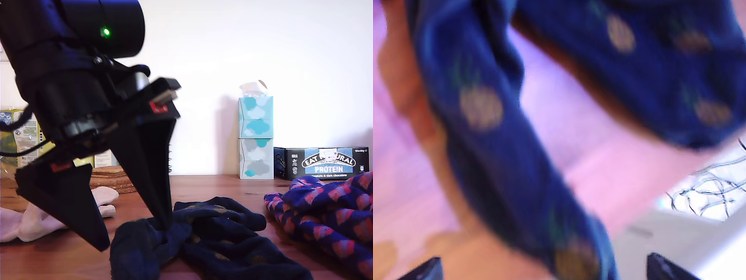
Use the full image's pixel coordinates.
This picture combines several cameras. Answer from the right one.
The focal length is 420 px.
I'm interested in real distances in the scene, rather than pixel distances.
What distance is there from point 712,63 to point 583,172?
0.230ft

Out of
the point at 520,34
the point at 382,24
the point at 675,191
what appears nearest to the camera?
the point at 382,24

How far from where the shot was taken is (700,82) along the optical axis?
188 mm

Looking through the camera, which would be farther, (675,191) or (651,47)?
(675,191)

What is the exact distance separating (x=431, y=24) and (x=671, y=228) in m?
0.15

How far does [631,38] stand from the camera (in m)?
0.18

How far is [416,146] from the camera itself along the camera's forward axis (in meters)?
0.16

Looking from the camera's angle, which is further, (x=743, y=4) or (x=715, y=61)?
(x=743, y=4)

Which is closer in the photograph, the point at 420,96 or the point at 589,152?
the point at 420,96

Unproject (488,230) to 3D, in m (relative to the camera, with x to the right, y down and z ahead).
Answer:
(-0.030, 0.037, 0.171)

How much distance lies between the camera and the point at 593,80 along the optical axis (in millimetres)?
186

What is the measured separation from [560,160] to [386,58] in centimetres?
8.0

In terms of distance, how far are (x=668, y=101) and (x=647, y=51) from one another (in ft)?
0.07

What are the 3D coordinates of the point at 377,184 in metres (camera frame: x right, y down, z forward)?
(-0.067, 0.016, 0.152)

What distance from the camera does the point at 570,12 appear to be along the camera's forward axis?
6.58 inches

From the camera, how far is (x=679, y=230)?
0.705 feet

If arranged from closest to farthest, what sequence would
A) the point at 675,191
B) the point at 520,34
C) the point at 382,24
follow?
the point at 382,24 → the point at 520,34 → the point at 675,191

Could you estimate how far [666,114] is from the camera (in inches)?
7.31

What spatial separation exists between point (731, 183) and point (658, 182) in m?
0.05

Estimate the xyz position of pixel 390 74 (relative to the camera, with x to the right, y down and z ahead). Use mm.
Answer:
(-61, -23, 151)

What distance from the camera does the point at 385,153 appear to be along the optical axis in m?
0.15

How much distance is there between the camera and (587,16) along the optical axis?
0.17 m

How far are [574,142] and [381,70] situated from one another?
0.08 metres
